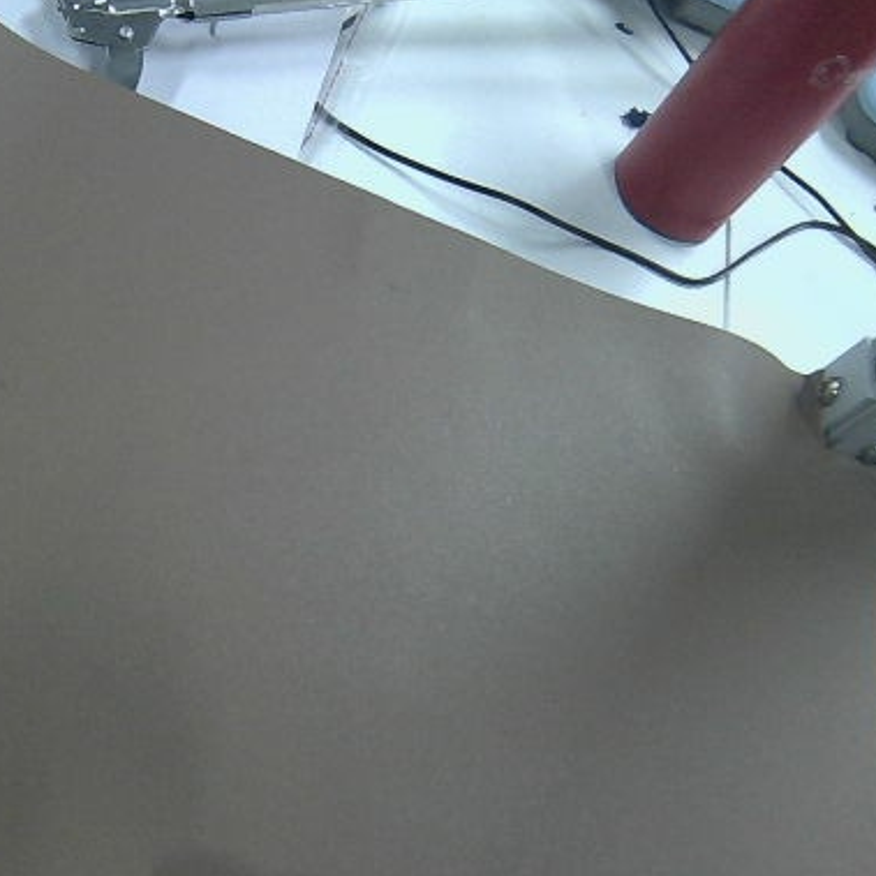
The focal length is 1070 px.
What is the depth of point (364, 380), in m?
0.310
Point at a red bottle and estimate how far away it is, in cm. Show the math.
Pixel: (826, 17)
Opposite edges: (737, 12), (833, 109)
Apparent span = √((833 − 737)² + (109 − 12)²) = 136 px
True span ≈ 6.0 cm
Depth = focal length × true span ÷ apparent span = 1070 × 6.0 ÷ 136 = 47.2 cm
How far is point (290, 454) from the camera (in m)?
0.291
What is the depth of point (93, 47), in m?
0.456
